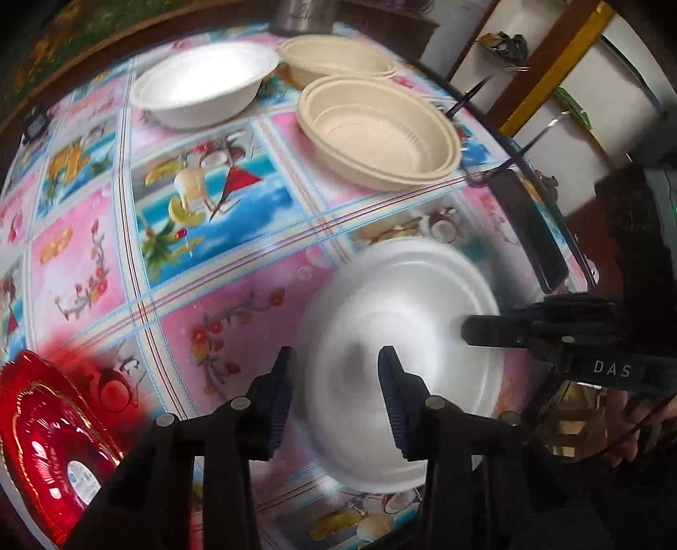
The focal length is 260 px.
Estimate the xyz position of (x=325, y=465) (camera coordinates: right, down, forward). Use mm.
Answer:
(-6, 91, 109)

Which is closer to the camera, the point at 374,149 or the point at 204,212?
the point at 204,212

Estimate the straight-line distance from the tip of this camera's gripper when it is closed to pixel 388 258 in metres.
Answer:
0.057

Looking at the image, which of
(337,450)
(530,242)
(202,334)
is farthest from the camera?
(530,242)

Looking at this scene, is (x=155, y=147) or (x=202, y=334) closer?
(x=202, y=334)

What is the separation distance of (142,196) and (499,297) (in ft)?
1.052

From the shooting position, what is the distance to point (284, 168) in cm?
19.4

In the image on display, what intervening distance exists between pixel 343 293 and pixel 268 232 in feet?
0.246

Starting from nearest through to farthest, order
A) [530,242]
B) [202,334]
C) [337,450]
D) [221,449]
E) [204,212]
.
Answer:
[221,449] → [337,450] → [202,334] → [204,212] → [530,242]

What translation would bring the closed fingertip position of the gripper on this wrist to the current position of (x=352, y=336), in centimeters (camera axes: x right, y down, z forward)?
(0.9, -0.6, 1.4)

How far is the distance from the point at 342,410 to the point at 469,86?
5.111 feet

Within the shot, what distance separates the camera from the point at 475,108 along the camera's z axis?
0.322 metres

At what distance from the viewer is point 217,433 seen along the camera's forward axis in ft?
0.201

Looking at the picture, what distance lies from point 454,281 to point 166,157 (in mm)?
253

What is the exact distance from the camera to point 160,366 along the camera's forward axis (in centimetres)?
13.0

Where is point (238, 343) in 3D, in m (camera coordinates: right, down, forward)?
(-0.060, 0.035, 0.147)

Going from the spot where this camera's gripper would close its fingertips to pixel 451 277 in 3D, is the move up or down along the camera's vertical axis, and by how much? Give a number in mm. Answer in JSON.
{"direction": "up", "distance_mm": 40}

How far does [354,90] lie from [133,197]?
226 mm

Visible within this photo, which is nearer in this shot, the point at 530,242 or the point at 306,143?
the point at 306,143

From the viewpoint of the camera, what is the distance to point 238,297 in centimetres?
15.6

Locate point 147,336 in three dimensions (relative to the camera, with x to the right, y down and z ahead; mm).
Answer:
(-124, 34, 133)

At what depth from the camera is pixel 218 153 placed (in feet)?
0.611

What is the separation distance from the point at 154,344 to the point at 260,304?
0.077 metres

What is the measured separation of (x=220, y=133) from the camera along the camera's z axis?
0.194 m

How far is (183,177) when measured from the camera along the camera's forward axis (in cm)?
17.2

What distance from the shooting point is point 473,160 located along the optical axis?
0.860 feet

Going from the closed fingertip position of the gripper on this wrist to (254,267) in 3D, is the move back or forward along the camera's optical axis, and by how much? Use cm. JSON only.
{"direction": "forward", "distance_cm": 3.3}
